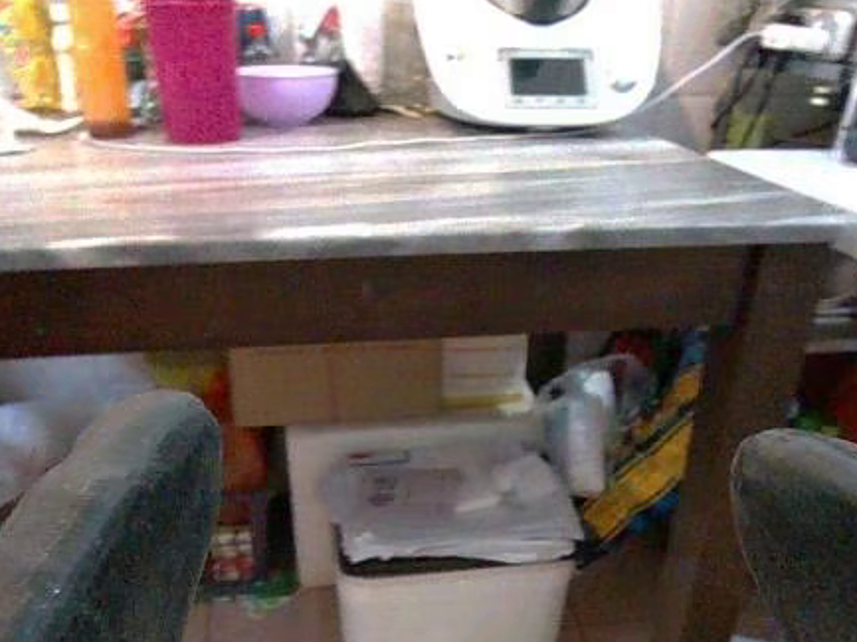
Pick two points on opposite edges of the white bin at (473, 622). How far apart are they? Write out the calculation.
True size ≈ 27.9 cm
Opposite edges: (340, 629), (560, 619)
Size in the image = sqrt((560 - 340)^2 + (629 - 619)^2) = 220 px
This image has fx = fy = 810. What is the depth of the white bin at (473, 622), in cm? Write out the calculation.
Distance from the camera = focal length * true size / size in the image = 810 * 27.9 / 220 = 102.7 cm
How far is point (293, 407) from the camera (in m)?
1.09
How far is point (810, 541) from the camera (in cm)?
8.4
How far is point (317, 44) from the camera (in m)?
1.05
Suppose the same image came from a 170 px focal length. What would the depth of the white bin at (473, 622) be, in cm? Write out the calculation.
Distance from the camera = focal length * true size / size in the image = 170 * 27.9 / 220 = 21.6 cm
